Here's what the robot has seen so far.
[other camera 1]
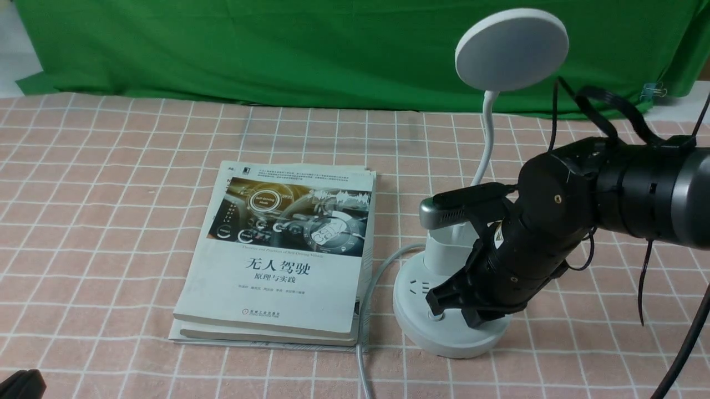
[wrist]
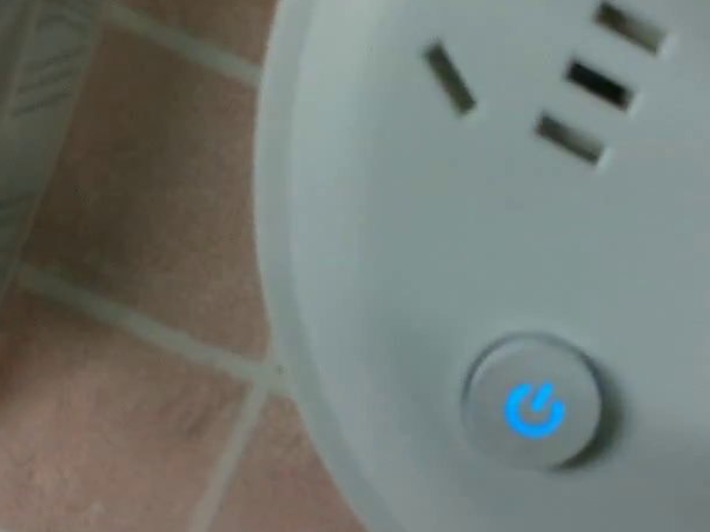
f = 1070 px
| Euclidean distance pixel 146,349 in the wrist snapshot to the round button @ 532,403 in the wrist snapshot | 6.5cm |
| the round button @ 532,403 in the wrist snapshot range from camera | 11.7cm |
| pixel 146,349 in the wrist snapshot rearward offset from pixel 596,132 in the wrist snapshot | 4.6cm |
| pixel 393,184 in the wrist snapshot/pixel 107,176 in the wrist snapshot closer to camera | pixel 393,184 in the wrist snapshot |
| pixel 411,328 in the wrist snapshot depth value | 12.0cm |
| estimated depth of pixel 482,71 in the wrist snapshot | 11.4cm |
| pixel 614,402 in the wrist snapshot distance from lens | 11.8cm |
